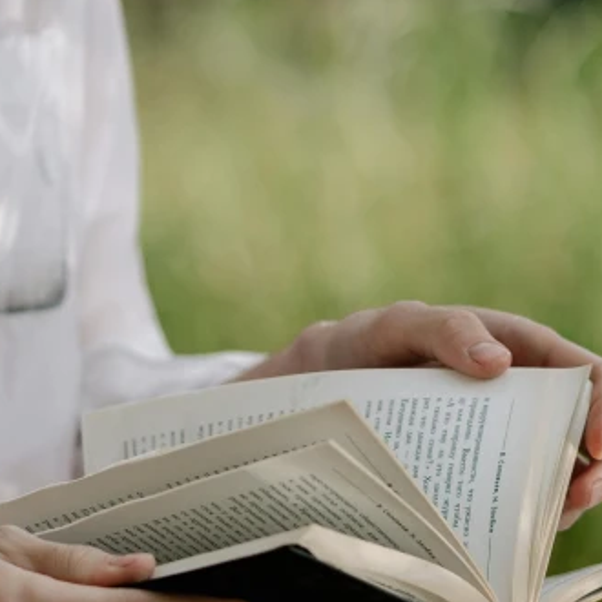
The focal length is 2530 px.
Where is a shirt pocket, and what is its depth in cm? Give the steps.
Location: (8, 172)
Edges: (4, 311), (15, 33)
Apparent size = √((15 − 4)² + (311 − 33)²) = 278 px
Actual size ≈ 10.5 cm
Distance = focal length × actual size / apparent size = 2530 × 10.5 / 278 = 95.6 cm
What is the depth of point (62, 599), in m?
0.72
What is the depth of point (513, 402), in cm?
82.3
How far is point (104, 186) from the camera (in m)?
1.07
